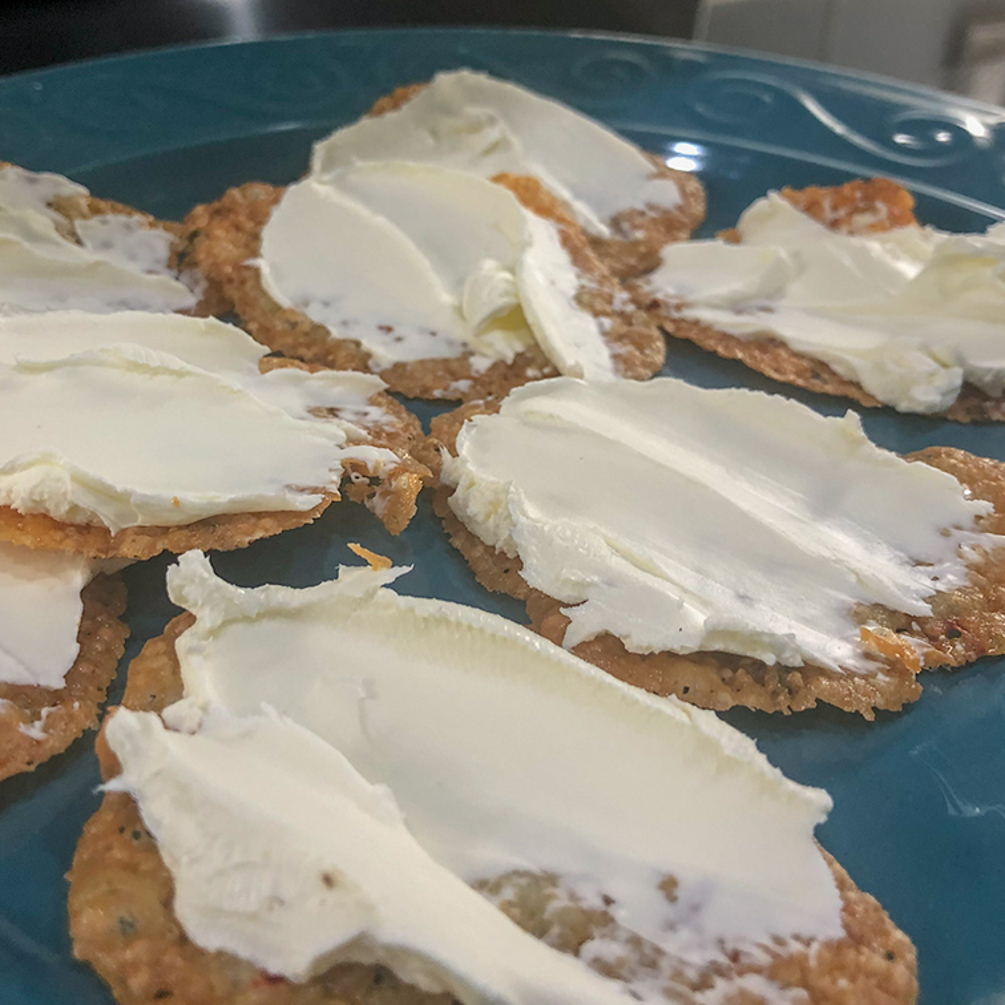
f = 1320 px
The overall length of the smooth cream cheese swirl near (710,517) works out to fifty-five millimetres.
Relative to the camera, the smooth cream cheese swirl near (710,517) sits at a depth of one hundred twenty-nine millimetres.
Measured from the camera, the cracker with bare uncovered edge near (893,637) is one hundred twenty-two millimetres away.
